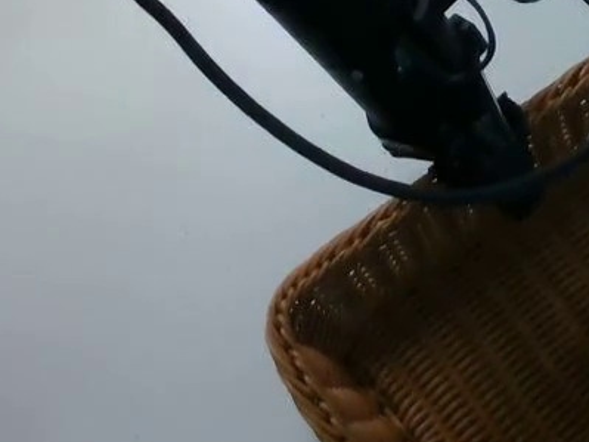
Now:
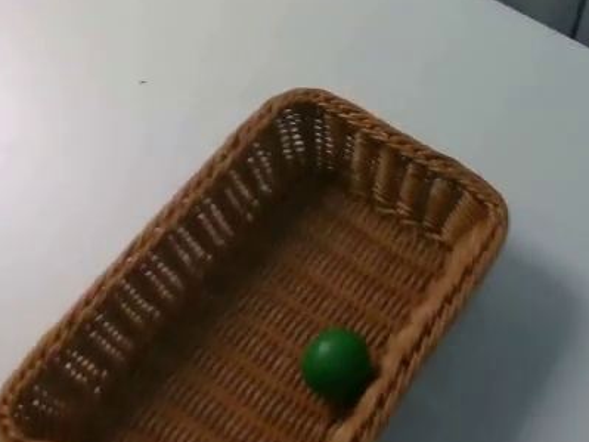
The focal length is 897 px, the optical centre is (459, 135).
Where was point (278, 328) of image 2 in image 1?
[568, 302]
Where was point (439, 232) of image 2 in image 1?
out of view
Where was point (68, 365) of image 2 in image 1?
[352, 273]
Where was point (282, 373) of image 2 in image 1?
[560, 355]
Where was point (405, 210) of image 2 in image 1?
out of view
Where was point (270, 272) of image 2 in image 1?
[572, 234]
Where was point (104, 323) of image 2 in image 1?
[394, 240]
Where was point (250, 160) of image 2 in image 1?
[582, 102]
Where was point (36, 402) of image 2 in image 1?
[313, 302]
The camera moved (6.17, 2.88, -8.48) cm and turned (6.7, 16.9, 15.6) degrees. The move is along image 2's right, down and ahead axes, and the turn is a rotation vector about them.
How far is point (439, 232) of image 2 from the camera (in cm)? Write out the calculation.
Same point in image 1: out of view, so can't triangulate
Depth ≈ 62.6 cm
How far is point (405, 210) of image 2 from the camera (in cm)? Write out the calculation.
Same point in image 1: out of view, so can't triangulate
Depth ≈ 63.5 cm
